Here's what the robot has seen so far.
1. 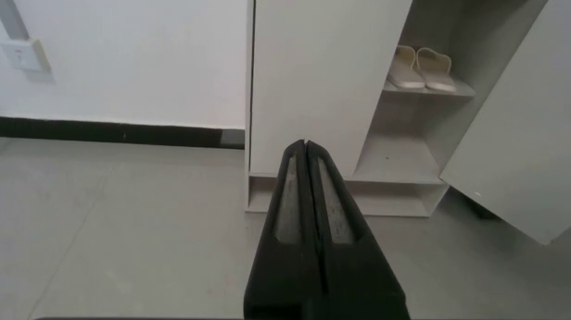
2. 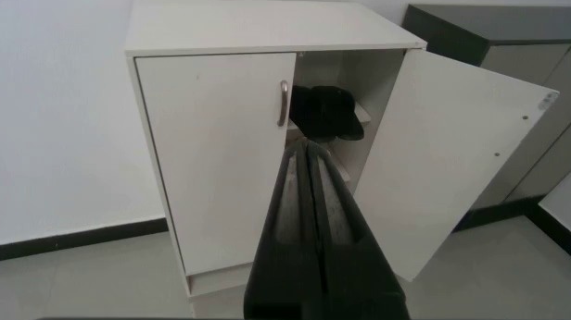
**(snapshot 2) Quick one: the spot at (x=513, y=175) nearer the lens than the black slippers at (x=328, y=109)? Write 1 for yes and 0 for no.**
0

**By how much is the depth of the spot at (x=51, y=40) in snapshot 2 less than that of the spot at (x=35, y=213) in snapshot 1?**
11.5 cm

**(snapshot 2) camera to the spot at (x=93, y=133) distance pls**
75.4 cm

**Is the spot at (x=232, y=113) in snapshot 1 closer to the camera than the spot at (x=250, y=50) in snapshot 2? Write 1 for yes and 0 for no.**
0

